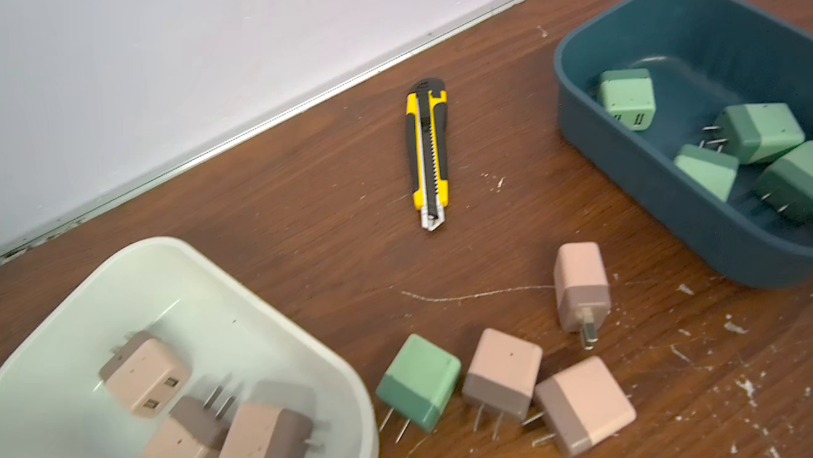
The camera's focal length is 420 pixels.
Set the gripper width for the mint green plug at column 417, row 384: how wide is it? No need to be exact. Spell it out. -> Four centimetres.
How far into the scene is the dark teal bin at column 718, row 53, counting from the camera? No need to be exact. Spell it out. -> Thirty-six centimetres.
